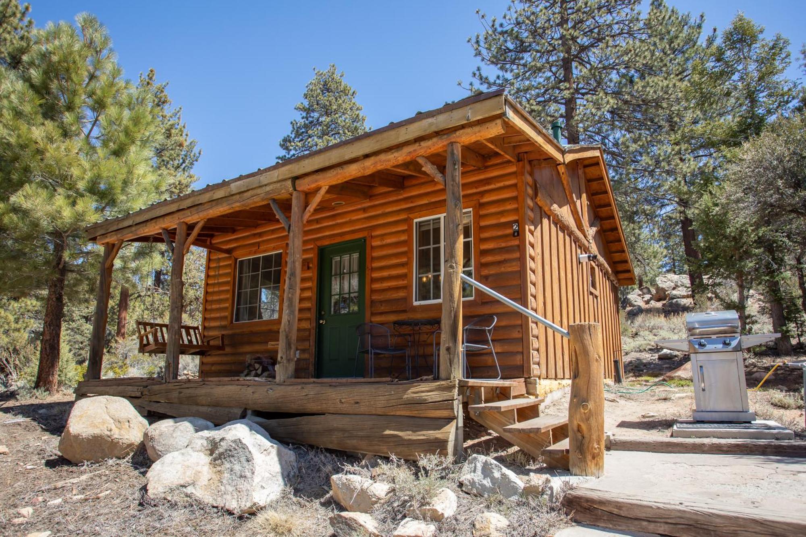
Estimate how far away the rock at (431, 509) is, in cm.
372.5
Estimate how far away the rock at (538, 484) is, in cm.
375.8
